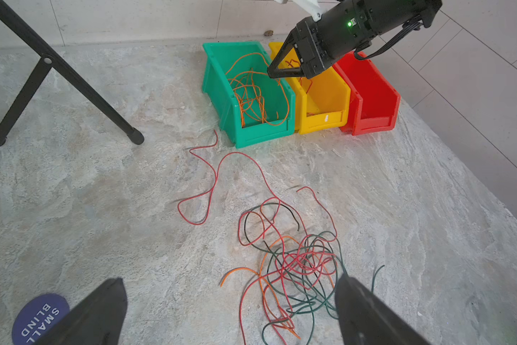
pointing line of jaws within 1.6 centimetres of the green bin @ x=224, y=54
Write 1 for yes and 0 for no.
0
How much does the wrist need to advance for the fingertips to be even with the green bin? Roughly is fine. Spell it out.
forty-one centimetres
